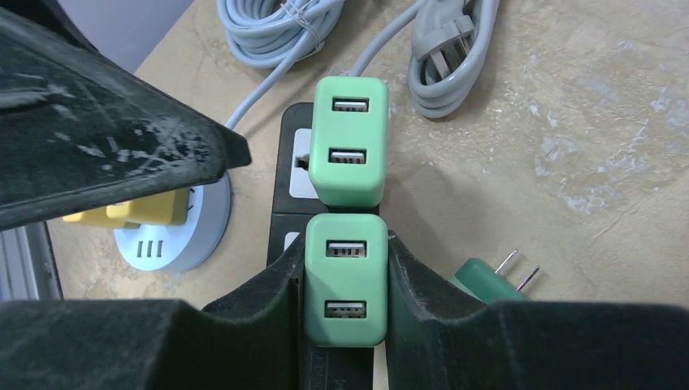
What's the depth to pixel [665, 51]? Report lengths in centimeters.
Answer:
Around 17.8 cm.
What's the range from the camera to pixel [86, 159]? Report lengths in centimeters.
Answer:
7.3 cm or so.
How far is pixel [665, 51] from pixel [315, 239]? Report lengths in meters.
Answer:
I get 0.205 m.
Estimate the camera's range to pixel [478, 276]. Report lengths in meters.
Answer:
0.173 m from the camera.
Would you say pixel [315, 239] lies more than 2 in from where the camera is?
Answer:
yes
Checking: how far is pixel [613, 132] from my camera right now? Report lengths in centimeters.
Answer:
Approximately 18.1 cm.
